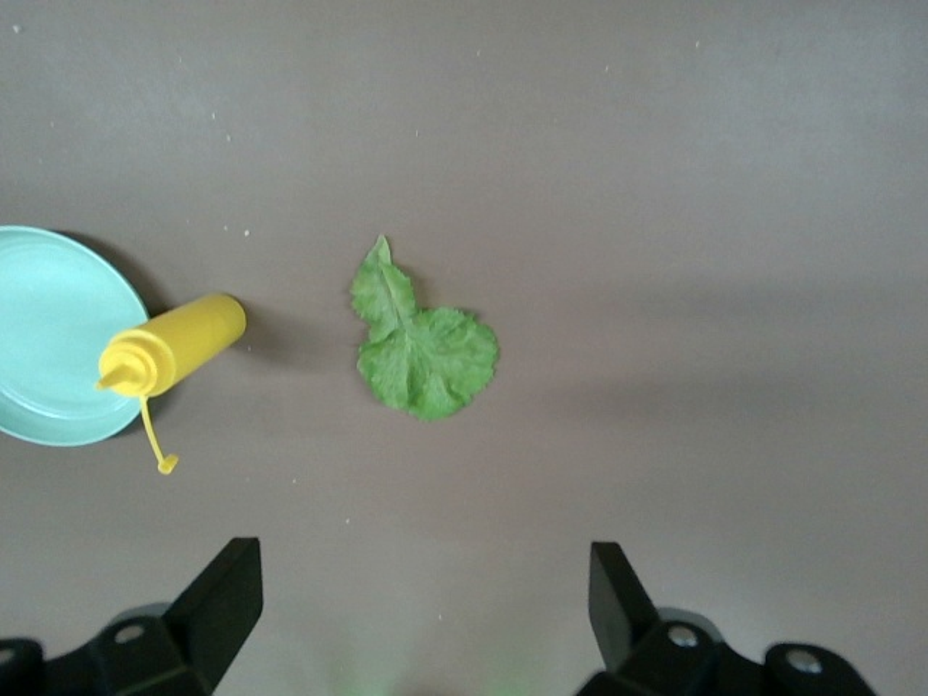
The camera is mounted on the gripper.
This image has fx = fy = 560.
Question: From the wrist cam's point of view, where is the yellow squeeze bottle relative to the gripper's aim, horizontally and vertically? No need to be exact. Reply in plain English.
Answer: The offset is 194 millimeters to the left and 31 millimeters up.

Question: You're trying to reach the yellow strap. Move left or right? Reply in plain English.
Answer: Left!

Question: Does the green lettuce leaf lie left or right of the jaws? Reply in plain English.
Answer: Hmm, left.

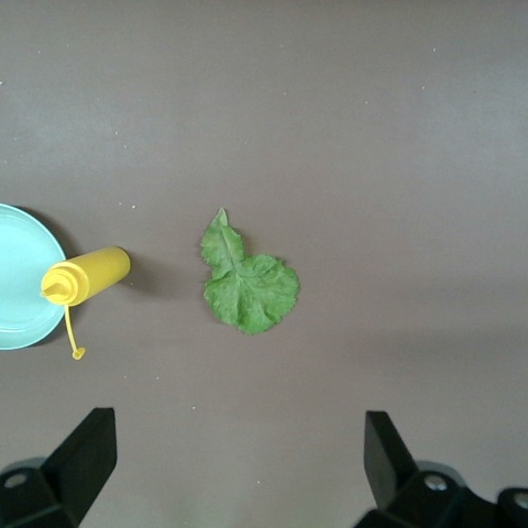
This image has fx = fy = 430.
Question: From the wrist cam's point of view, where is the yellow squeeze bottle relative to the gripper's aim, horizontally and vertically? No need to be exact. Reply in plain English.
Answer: The offset is 186 millimeters to the left and 14 millimeters up.

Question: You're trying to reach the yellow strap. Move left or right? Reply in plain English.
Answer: Left!

